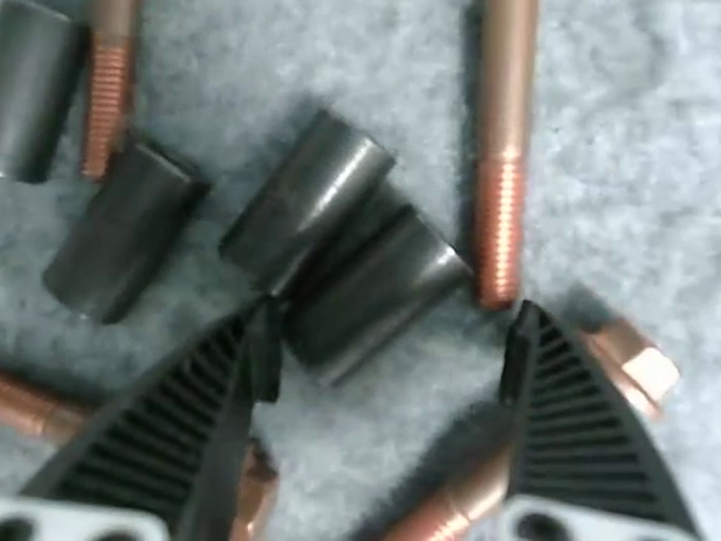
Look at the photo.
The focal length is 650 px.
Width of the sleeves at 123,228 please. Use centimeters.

About 1.7 centimeters.

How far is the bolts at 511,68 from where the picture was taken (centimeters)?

About 11.5 centimeters.

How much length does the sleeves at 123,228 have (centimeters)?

About 3.2 centimeters.

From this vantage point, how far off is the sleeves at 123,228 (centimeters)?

About 11.7 centimeters.

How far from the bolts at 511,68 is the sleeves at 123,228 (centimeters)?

About 7.5 centimeters.

